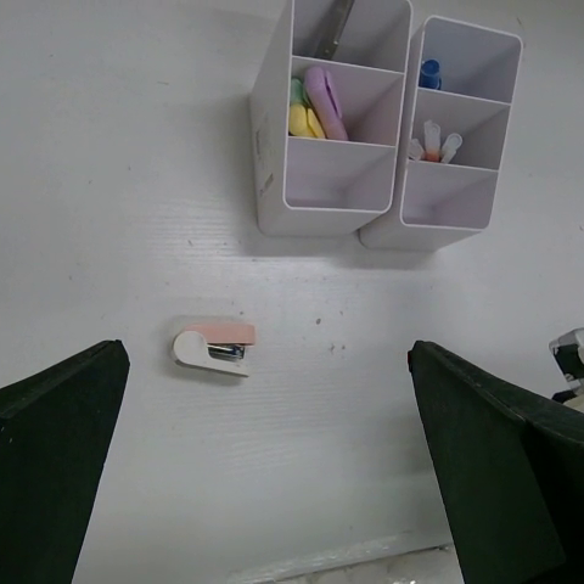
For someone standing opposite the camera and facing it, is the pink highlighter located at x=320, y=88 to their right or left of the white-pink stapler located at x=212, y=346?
Left
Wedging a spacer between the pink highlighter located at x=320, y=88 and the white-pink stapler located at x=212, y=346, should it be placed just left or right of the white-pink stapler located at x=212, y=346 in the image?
Right
